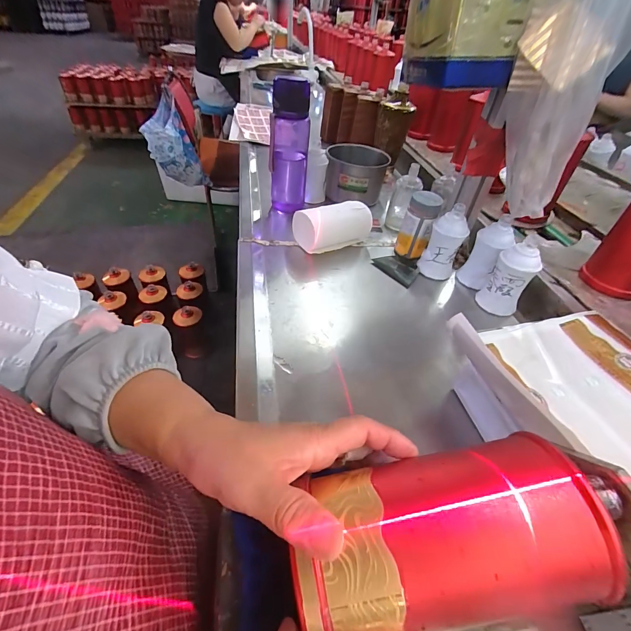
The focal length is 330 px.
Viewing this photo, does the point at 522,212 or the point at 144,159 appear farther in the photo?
the point at 144,159

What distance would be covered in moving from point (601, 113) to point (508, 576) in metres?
2.208

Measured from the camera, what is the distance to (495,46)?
38.4 cm

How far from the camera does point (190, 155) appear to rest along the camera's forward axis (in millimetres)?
1246

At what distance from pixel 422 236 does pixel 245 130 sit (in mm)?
695

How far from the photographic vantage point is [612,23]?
34.3 centimetres

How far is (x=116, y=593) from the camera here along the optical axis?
0.186 m

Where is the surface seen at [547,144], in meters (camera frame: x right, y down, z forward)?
(0.278, -0.206, 0.406)

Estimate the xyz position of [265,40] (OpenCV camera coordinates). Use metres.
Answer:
(-0.301, -1.625, 1.959)

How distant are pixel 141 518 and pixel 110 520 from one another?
3.5cm

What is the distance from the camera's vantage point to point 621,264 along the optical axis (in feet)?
1.713

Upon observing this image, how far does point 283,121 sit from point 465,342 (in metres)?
0.489

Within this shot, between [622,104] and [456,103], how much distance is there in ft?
4.191

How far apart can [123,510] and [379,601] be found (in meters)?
0.163

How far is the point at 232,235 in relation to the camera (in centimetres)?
186.6

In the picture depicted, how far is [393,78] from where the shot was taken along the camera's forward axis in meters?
1.538

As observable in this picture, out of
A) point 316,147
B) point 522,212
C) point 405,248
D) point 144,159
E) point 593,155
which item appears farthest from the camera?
point 144,159

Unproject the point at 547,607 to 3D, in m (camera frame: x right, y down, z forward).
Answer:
(0.120, 0.152, 0.175)

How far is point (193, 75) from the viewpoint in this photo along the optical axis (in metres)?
2.080

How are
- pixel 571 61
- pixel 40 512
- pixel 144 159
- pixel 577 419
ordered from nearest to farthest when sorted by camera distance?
pixel 40 512
pixel 577 419
pixel 571 61
pixel 144 159

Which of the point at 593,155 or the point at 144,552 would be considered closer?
the point at 144,552

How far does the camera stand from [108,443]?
0.797ft

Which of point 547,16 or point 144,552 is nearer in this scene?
point 144,552
